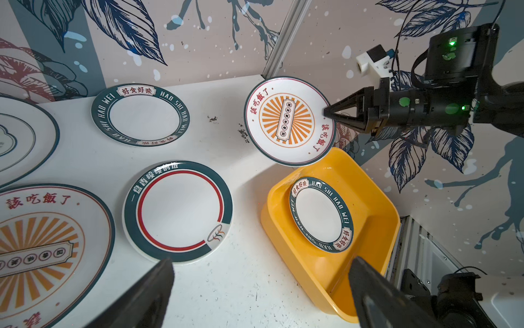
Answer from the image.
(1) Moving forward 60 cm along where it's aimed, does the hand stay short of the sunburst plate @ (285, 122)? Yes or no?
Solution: no
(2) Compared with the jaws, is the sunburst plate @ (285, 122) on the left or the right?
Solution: Right, as far as I can tell.
